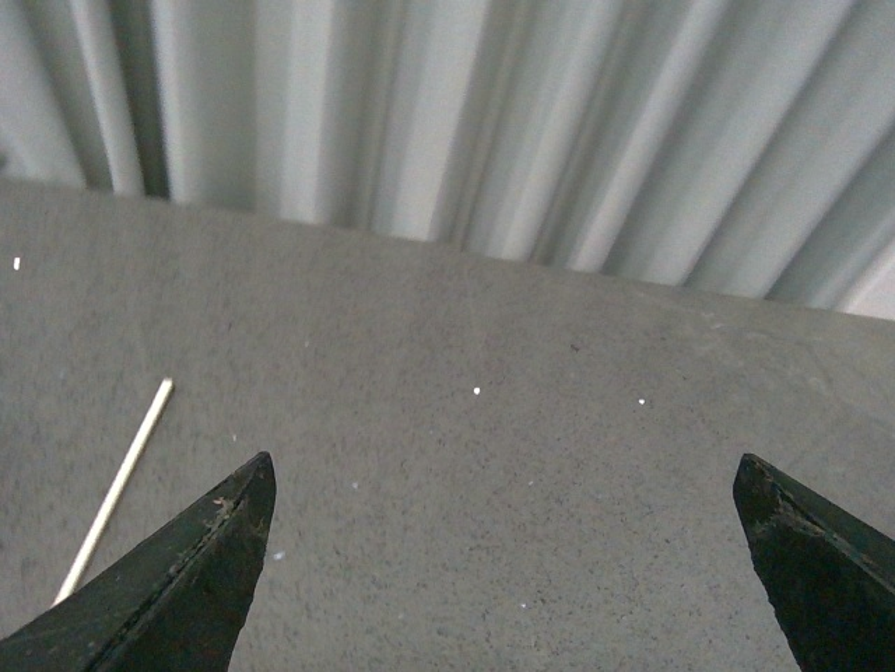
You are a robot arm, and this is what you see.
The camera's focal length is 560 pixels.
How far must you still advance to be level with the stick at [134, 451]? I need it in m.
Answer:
0.200 m
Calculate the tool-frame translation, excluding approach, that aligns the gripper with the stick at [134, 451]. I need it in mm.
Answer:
left 213 mm and down 173 mm
